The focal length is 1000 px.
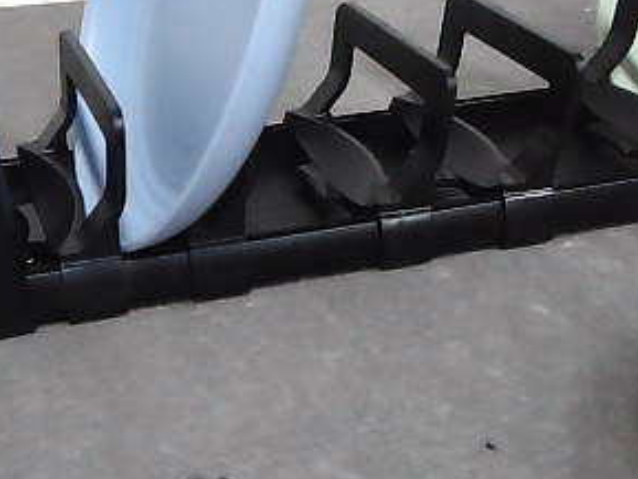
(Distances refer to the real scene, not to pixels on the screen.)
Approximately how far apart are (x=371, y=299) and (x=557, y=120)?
5.47 inches

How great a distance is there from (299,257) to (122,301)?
7.3cm

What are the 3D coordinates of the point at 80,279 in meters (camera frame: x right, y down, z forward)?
(-0.088, 0.014, 0.364)

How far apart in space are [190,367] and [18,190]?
13.4 cm

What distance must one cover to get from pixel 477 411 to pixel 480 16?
0.690 ft

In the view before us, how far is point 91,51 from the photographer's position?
0.46 metres

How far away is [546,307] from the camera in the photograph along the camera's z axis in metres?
0.39

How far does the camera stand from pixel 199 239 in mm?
384

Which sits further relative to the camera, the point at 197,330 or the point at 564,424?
the point at 197,330

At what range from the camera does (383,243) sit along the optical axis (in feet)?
1.34

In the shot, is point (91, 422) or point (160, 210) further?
point (160, 210)

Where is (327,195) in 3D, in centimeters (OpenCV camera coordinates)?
(0.4, -1.9, 44.2)

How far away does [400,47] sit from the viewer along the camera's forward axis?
16.72 inches

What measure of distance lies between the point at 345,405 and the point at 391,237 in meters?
0.10

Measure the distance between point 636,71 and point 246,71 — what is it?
11.75 inches

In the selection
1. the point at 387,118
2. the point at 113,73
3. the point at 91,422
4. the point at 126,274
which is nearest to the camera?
the point at 91,422

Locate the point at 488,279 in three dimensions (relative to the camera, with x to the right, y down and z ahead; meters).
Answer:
(0.067, 0.016, 0.411)

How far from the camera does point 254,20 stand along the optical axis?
310 millimetres

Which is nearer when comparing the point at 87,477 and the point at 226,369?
the point at 87,477

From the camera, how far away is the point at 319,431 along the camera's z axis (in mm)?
322

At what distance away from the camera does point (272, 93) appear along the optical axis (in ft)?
1.07

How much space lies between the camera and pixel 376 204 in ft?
1.37

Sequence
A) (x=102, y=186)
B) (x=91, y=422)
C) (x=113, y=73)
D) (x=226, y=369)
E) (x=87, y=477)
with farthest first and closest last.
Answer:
(x=113, y=73)
(x=102, y=186)
(x=226, y=369)
(x=91, y=422)
(x=87, y=477)
